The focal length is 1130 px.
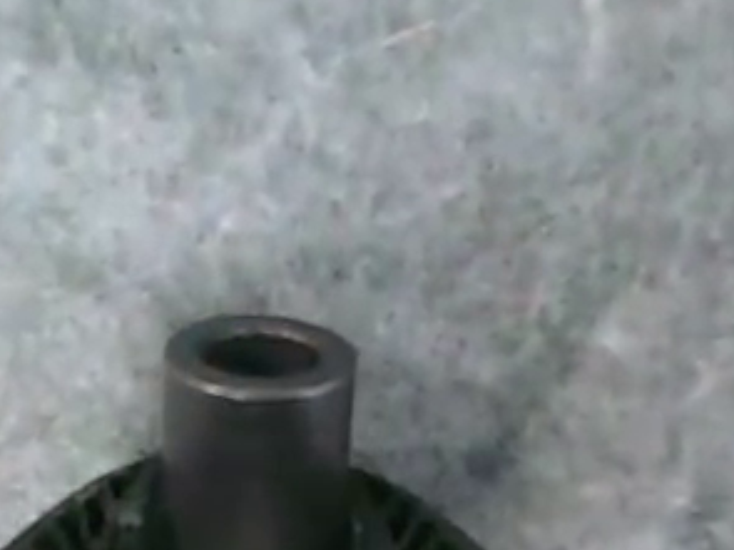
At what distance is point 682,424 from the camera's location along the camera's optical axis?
0.13 metres

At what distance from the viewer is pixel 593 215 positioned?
0.12 m

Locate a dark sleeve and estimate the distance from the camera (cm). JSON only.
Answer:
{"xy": [257, 416], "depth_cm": 10.2}

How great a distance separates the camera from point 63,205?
0.12 meters

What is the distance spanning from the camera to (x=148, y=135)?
4.53 inches

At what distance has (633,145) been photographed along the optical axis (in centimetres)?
12.0

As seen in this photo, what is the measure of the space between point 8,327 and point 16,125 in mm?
21

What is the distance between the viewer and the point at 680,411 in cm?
12.6

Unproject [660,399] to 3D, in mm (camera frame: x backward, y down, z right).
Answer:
(-126, 14, 32)

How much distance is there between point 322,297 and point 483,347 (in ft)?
0.06

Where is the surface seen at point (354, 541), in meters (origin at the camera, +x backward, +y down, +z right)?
(-0.114, 0.027, -0.001)

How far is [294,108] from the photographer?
116mm

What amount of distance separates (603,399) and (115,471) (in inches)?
2.12

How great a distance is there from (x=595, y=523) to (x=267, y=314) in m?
0.04

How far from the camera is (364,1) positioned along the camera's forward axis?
115 millimetres
